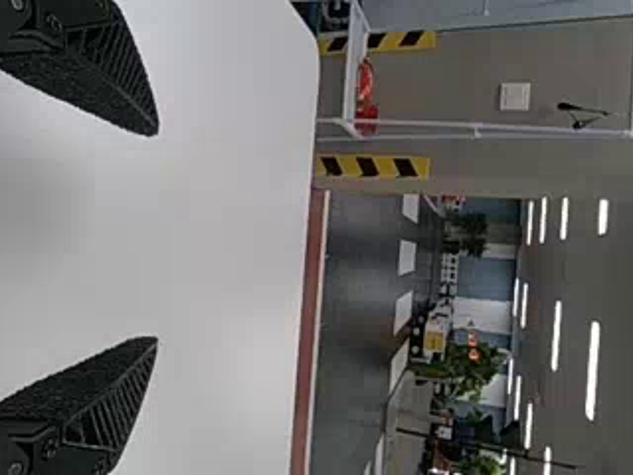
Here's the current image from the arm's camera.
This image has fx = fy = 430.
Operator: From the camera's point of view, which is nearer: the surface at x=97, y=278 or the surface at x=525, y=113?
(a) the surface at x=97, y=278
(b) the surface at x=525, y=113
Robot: a
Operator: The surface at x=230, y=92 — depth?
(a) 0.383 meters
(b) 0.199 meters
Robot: a
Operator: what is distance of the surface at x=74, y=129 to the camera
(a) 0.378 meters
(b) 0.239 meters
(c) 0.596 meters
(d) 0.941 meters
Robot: b
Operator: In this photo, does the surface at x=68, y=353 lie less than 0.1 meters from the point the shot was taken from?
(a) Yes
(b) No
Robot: b
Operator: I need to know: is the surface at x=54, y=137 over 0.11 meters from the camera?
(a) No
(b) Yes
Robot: b
